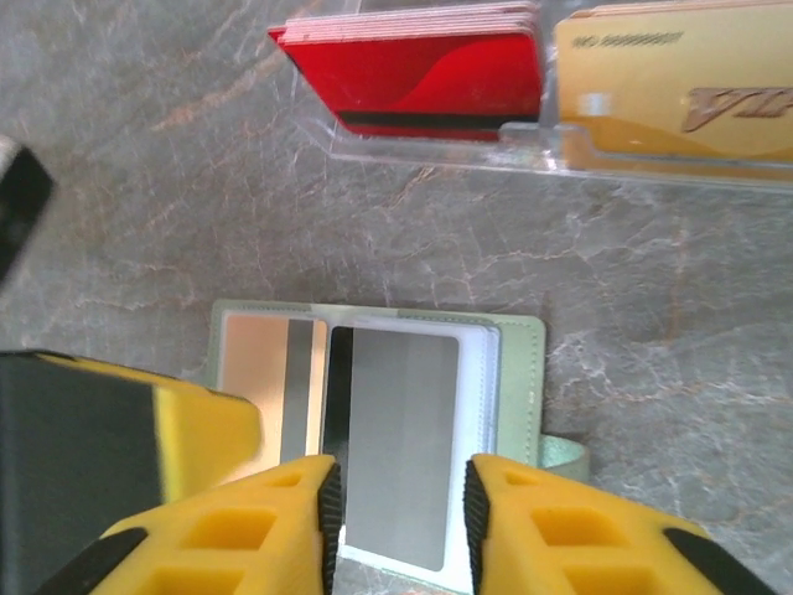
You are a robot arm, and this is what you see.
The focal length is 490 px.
For the tool tip to get to the tan-gold plastic credit card @ (664, 83), move it 7.0 cm to the right, 6.7 cm up and 7.1 cm forward.
The distance from the fingertips to the grey card @ (403, 371) is 9.5 cm.
